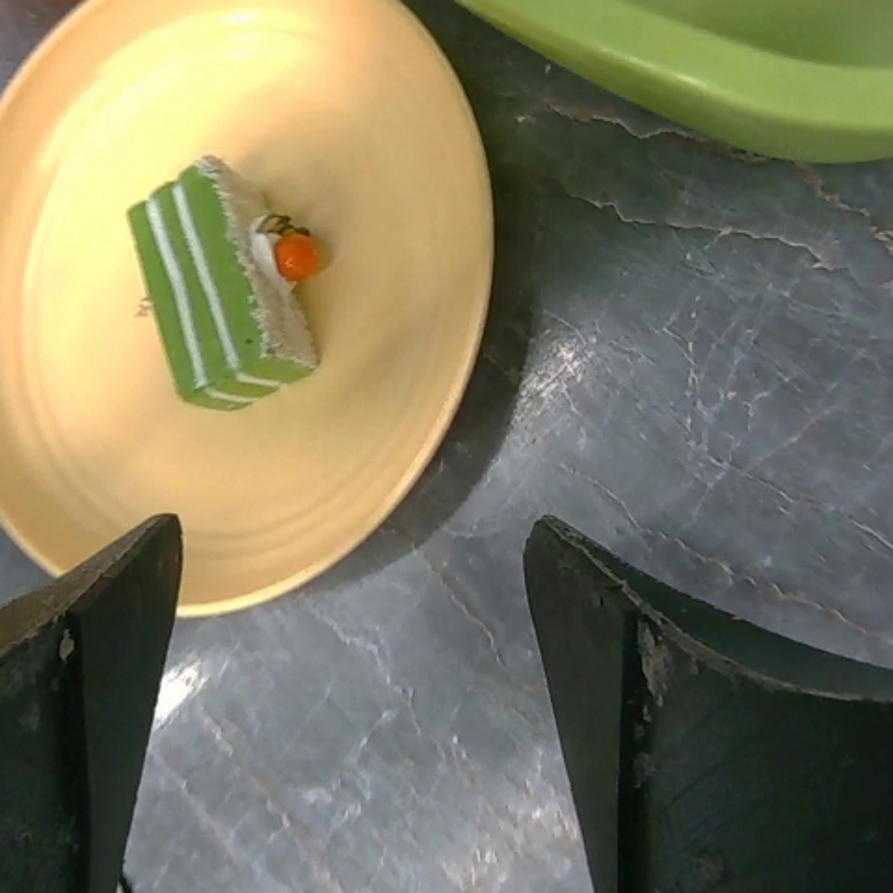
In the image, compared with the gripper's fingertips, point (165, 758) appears lower.
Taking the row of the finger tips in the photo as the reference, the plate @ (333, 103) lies above it.
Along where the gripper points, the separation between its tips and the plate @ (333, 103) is 13.3 centimetres.
